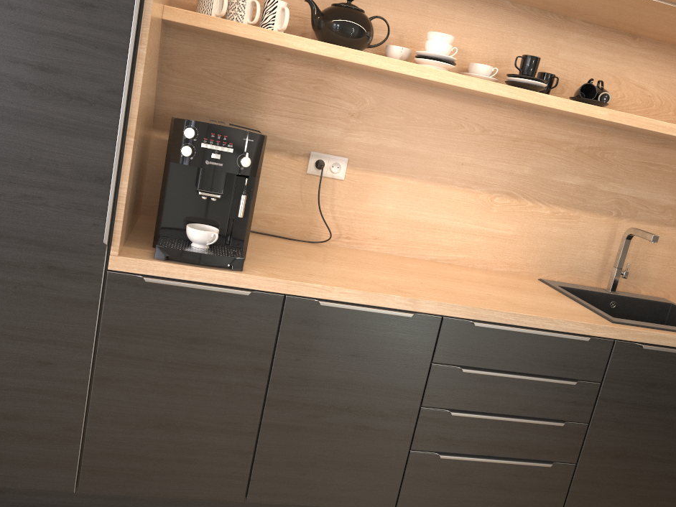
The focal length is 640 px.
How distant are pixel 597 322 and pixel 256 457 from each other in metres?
1.20

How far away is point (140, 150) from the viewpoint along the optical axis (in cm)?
191

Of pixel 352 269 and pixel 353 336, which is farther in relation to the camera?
pixel 352 269

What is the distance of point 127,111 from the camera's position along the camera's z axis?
1.68 meters

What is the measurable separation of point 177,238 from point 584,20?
1737 millimetres

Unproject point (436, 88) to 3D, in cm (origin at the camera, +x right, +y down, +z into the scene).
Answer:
(37, -62, 240)

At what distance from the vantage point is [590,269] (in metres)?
2.72

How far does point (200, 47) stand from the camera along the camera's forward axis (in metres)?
2.20

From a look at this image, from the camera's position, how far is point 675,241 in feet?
9.09

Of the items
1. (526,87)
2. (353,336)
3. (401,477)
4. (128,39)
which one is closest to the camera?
(128,39)

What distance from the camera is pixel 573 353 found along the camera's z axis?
6.91ft

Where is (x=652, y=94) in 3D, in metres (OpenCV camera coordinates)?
(1.28, -0.65, 2.58)

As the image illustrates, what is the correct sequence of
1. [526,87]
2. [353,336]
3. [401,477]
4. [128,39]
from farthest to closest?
[526,87] > [401,477] > [353,336] > [128,39]

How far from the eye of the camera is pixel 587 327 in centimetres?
209

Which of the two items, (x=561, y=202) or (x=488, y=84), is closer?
(x=488, y=84)

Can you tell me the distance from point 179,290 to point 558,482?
1462mm

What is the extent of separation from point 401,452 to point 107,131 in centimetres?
132

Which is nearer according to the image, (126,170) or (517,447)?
(126,170)

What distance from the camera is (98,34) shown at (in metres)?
1.59

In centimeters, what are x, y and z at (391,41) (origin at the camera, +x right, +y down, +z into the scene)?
(19, -78, 232)

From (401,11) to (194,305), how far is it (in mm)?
1306

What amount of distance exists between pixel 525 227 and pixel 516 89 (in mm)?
642

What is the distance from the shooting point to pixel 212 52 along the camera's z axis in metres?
2.21
